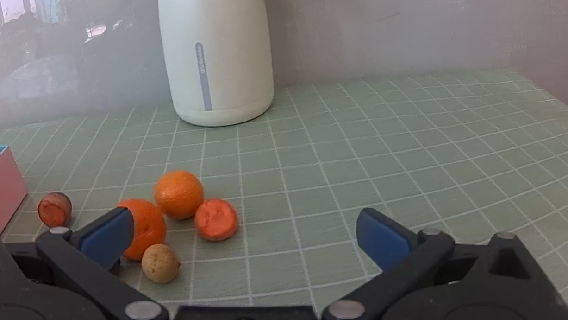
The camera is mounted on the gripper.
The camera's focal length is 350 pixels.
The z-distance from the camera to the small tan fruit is 0.194 meters.
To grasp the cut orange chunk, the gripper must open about 0.031 meters.
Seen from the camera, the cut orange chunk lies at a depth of 0.235 meters.
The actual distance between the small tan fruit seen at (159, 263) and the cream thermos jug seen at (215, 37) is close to 0.242 meters.
